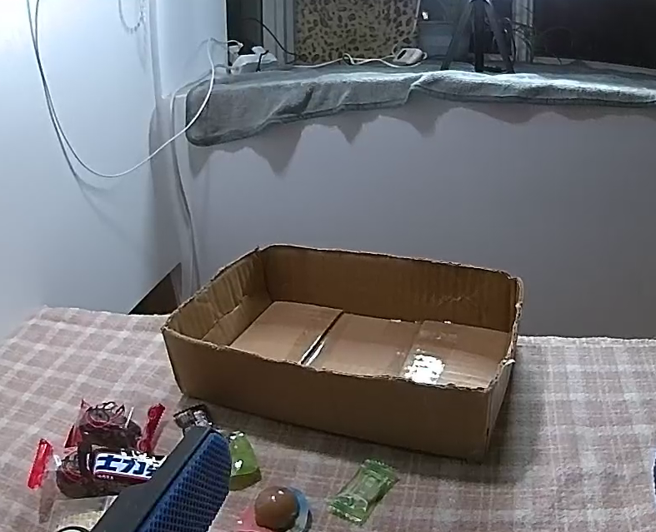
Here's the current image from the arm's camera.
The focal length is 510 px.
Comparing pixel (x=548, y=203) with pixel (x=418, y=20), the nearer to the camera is pixel (x=548, y=203).
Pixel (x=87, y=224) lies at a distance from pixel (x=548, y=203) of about 72.5 cm.
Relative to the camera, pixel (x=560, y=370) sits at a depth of 38.4 cm.
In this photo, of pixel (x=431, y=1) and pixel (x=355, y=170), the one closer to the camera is pixel (x=355, y=170).
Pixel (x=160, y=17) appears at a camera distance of 81.2 cm.
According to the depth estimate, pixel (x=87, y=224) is 71.4 cm from the camera.
